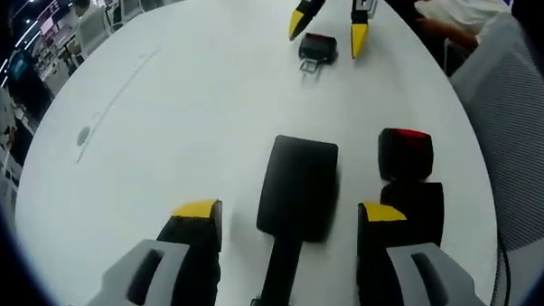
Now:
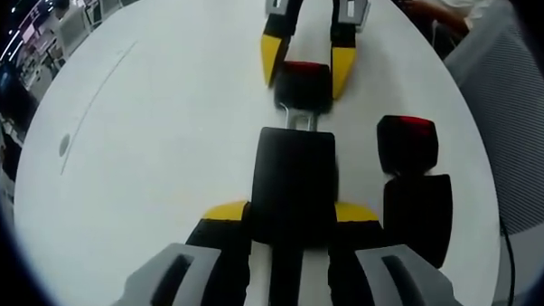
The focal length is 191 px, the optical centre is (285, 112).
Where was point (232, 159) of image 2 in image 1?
[246, 159]
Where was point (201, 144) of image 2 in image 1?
[219, 144]
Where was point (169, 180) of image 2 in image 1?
[187, 174]
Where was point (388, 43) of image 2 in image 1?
[396, 62]
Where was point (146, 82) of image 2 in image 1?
[169, 86]
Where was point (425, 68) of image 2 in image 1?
[430, 86]
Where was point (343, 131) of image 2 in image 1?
[348, 141]
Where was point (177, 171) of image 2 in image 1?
[195, 167]
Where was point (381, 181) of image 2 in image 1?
[379, 186]
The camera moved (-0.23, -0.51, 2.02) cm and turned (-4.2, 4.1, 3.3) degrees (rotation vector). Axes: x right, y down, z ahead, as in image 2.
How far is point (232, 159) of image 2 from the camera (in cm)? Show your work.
Same point in image 1: (246, 159)
Lens distortion: small
Corrected for the turn = (246, 159) rotated by (4.2, -4.1, -3.3) degrees = (235, 148)
Shift in y = 148 − 159 = -11 px
Pixels from centre = 148 − 112 = 36 px
Depth = (focal length × move down − pixels from centre × move ahead) ÷ shift = (191 × (-0.51) − 36 × 2.02) ÷ (-11) = (-97.41 − 72.72) ÷ (-11) = -170.13 ÷ (-11) = 15.5 cm
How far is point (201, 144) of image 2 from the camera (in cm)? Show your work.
Same point in image 1: (219, 144)
Lens distortion: too large to triangulate
Depth by eye ≈ 15.4 cm
